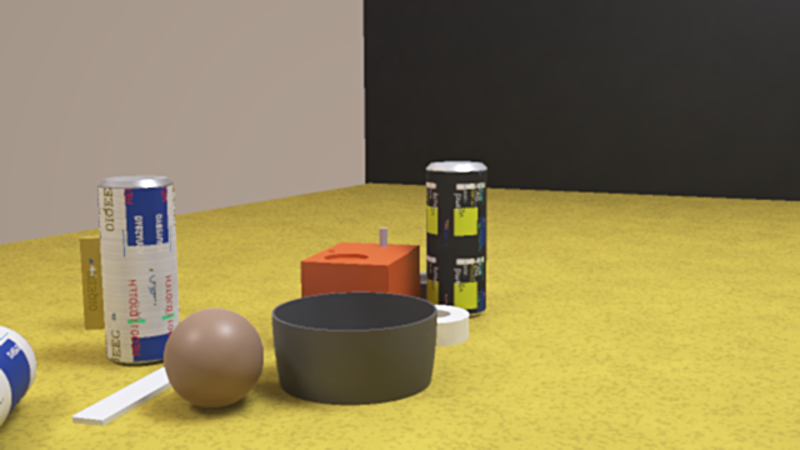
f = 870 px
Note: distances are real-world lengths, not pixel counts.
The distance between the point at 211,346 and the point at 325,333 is 6.9 centimetres.
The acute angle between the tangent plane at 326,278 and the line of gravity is 0 deg.
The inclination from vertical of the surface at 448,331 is 0 deg.
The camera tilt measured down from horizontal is 8 deg.
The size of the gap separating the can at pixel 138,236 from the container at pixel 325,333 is 8.7 centimetres.
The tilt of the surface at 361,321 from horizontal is 86 deg.
